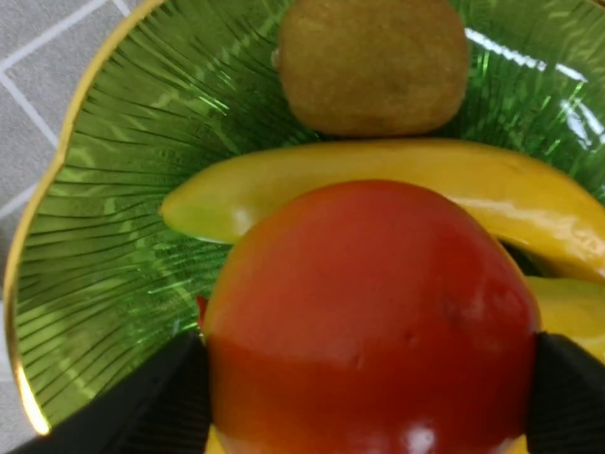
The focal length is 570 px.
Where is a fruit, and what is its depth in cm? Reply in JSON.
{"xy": [371, 315], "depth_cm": 9.5}
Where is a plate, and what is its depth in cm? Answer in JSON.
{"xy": [111, 251], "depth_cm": 19.3}
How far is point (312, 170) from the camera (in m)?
0.184
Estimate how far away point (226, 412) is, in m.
0.104
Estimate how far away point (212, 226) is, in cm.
18.5
